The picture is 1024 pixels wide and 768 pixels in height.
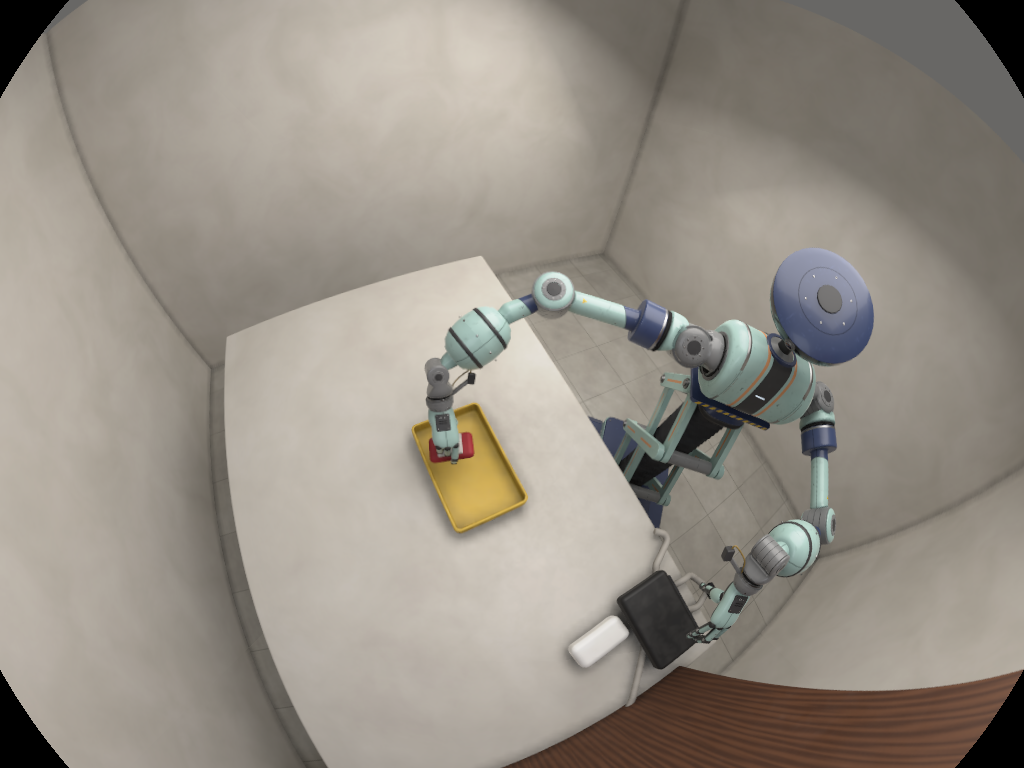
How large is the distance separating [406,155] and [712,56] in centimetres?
186.7

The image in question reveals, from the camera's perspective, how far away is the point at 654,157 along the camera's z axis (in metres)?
1.954

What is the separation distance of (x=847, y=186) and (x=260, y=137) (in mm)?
2713

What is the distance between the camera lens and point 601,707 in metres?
0.649

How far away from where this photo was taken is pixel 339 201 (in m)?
1.521

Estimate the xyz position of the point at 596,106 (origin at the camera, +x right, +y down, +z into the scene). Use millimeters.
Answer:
(511, -1679, 1636)

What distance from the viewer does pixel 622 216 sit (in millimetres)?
2491

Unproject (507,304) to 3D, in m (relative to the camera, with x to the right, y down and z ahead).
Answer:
(-0.010, -0.177, 0.775)

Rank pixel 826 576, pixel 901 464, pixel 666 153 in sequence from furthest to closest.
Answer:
pixel 666 153 → pixel 826 576 → pixel 901 464

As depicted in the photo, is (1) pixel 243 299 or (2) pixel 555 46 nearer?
(2) pixel 555 46

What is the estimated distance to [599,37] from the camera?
122.2 cm

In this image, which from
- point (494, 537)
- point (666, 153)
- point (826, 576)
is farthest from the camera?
point (666, 153)

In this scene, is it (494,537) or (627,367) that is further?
(627,367)

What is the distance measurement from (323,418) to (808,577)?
2819 mm

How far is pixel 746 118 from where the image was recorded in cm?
123.8

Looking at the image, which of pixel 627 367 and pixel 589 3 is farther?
pixel 627 367

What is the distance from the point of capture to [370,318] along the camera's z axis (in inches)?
49.42

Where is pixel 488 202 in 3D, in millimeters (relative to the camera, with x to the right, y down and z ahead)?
(-145, -1118, 1980)

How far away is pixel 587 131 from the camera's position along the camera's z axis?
178.1 cm

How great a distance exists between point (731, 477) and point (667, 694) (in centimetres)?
161.1

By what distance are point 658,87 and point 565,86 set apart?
2.437 ft

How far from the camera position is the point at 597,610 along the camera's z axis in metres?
0.810

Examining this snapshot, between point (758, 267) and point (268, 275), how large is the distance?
9.234 ft
